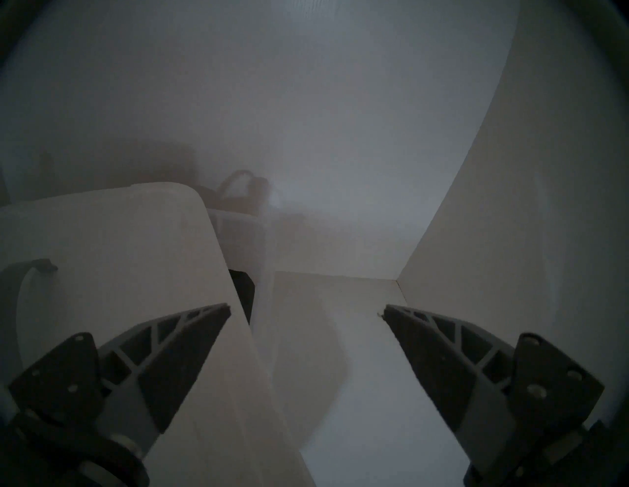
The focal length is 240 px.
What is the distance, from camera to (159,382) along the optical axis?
0.063m

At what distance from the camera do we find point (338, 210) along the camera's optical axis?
18.72 inches

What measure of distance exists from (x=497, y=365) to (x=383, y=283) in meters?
0.562

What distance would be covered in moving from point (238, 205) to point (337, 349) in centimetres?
32.7

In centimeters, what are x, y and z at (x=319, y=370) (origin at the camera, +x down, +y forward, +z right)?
(22.0, 39.1, 1.5)

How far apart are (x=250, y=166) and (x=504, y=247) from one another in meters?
0.428

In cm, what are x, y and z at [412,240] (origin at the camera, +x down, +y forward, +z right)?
(0.0, 54.0, 23.3)

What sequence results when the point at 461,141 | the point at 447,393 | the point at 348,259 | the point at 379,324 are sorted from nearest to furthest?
1. the point at 447,393
2. the point at 461,141
3. the point at 379,324
4. the point at 348,259

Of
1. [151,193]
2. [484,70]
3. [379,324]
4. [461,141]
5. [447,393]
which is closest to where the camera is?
[447,393]

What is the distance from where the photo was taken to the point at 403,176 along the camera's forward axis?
0.439m

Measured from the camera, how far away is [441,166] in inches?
16.91

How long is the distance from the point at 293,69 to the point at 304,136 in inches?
3.87

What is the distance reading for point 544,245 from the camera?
0.876 ft

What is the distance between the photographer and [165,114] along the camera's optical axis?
33.6 cm

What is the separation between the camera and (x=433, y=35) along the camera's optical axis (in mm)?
291

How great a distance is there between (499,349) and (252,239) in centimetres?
28.2

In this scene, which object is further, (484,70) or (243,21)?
(484,70)

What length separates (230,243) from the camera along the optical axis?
31.8cm

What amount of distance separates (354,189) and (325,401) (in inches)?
14.44

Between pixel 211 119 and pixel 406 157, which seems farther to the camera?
pixel 406 157

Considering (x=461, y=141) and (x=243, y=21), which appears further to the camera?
(x=461, y=141)

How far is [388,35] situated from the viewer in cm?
29.2

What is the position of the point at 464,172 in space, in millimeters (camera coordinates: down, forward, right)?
(-130, 423, 289)
